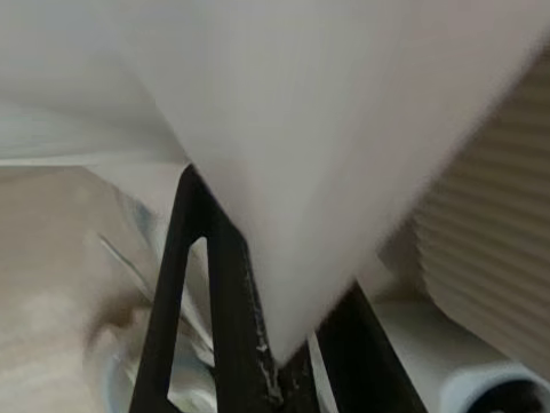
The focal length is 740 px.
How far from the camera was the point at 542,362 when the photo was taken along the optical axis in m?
0.418

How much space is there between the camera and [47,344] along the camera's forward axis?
58.6cm

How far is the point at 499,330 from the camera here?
1.499 ft

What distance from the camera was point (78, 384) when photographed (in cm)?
60.3

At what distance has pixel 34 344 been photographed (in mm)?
583

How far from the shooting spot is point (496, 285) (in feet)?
1.455

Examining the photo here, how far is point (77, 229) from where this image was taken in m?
0.573

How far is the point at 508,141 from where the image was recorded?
1.284ft

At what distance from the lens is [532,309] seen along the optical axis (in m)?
0.413
